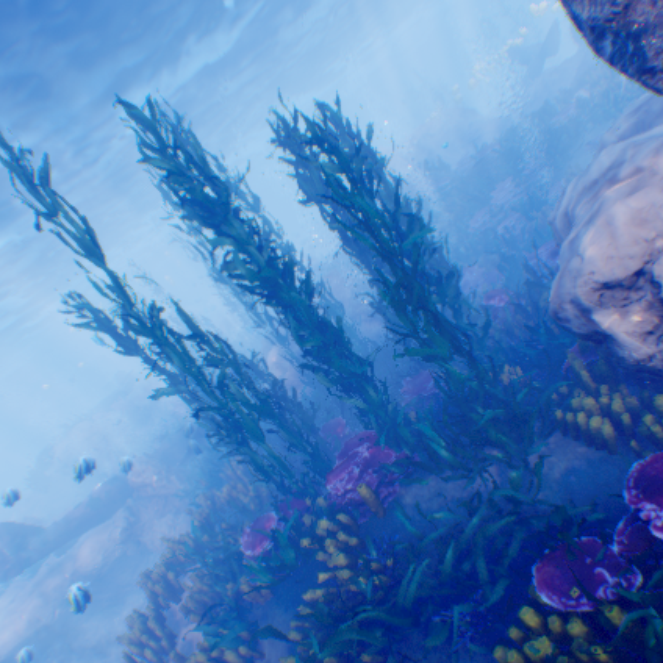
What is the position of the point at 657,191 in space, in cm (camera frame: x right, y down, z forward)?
(361, -151, 567)

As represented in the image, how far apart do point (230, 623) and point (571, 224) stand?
8260mm

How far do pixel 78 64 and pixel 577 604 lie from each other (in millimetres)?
19409

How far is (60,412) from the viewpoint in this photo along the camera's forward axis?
55.8 meters

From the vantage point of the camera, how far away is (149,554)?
63.5 ft

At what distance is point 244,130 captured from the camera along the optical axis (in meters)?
45.1

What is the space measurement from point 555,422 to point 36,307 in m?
48.8

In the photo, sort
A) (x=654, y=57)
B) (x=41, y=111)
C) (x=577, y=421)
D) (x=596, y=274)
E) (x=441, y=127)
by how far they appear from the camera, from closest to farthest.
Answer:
(x=654, y=57) < (x=596, y=274) < (x=577, y=421) < (x=41, y=111) < (x=441, y=127)

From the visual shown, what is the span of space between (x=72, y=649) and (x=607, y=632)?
833 inches

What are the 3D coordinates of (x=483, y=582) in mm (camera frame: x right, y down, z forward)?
(1772, 2932, 5483)

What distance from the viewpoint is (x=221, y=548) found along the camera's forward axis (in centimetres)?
996

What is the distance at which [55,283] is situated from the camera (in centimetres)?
4278

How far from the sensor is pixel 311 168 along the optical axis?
10076 mm

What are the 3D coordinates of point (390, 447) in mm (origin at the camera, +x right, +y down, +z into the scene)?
(995, 2007, 8268)

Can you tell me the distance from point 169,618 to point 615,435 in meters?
9.46

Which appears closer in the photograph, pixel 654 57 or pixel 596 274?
pixel 654 57

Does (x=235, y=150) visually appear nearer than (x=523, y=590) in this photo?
No

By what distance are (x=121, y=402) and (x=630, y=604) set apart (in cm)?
4153

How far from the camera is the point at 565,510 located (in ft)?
16.8

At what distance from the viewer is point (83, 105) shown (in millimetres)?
19432

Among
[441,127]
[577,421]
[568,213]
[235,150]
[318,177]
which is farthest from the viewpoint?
[235,150]

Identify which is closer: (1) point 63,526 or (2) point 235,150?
(1) point 63,526

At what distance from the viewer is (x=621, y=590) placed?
12.7ft
